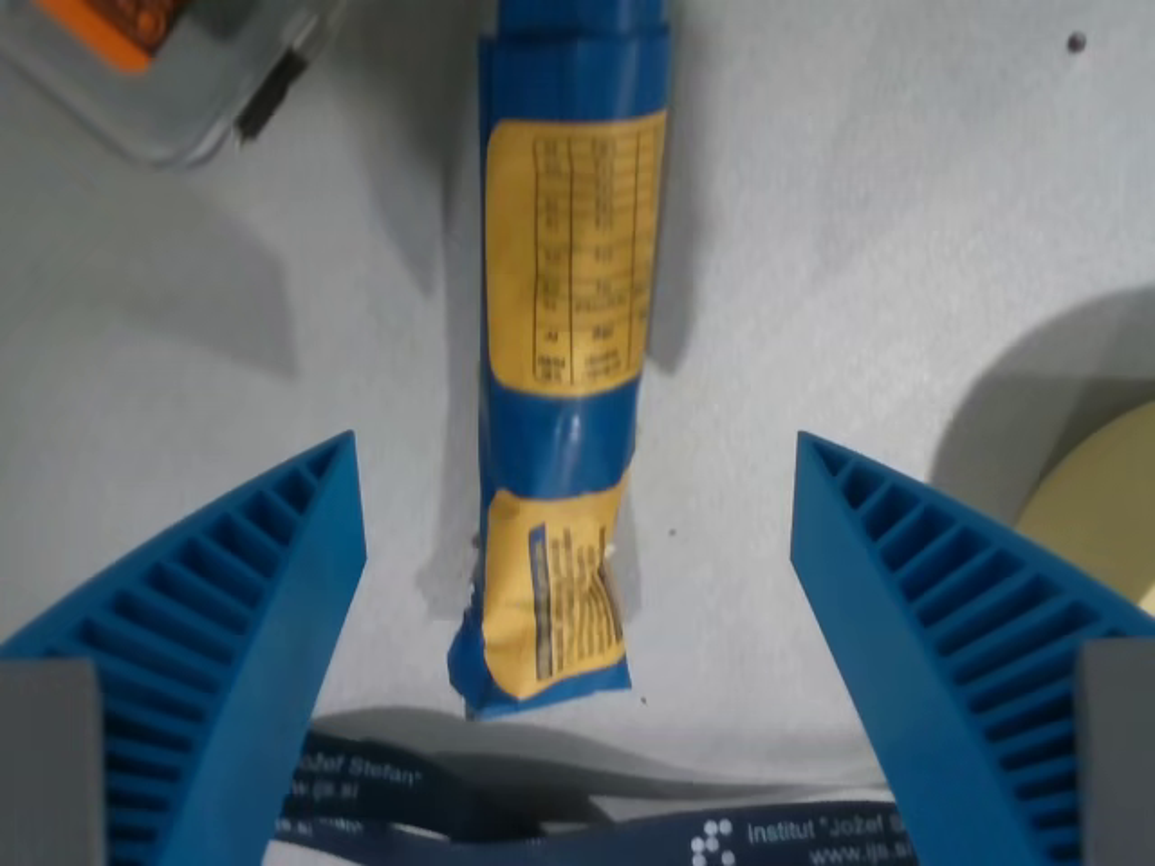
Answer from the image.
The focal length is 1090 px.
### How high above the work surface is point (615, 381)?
It's 3 centimetres up.

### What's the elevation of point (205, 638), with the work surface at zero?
Its height is 13 centimetres.

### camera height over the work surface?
It's 23 centimetres up.

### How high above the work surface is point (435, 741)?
It's 0 centimetres up.

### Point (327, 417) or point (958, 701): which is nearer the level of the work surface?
Point (327, 417) is lower.

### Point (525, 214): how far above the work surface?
It's 3 centimetres up.

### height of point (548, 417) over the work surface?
Its height is 3 centimetres.

